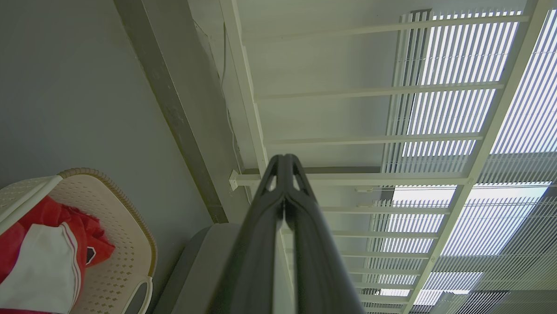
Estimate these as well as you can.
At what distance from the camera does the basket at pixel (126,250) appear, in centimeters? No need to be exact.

46 centimeters.

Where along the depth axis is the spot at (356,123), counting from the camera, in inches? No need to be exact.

43 inches.

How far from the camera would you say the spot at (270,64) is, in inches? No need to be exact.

38 inches.

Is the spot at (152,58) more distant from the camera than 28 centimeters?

Yes.

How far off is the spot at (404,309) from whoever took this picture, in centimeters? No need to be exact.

158 centimeters.

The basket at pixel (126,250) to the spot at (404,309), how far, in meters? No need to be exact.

1.85 meters.

